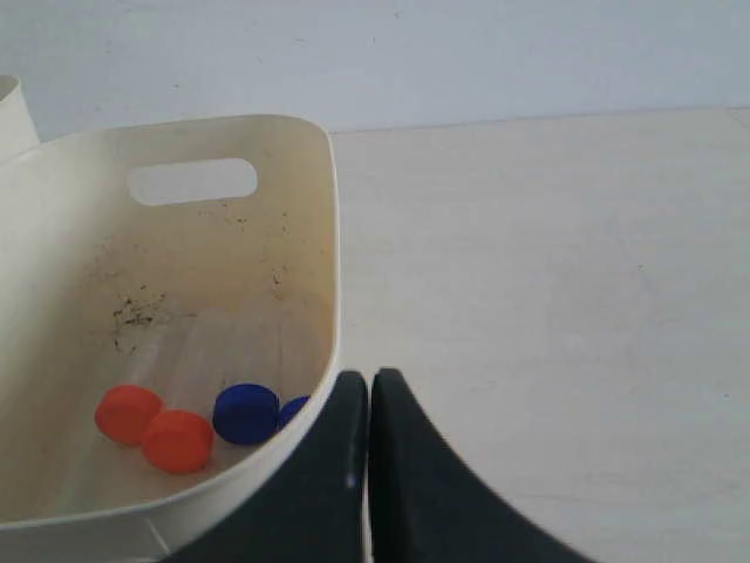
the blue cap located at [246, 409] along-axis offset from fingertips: 15.2 centimetres
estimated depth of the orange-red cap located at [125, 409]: 30.7 centimetres
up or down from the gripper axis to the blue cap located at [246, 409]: down
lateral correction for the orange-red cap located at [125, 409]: left
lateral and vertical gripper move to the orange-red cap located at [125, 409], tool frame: 12.8 centimetres left, 11.0 centimetres down
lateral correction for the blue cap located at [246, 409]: left
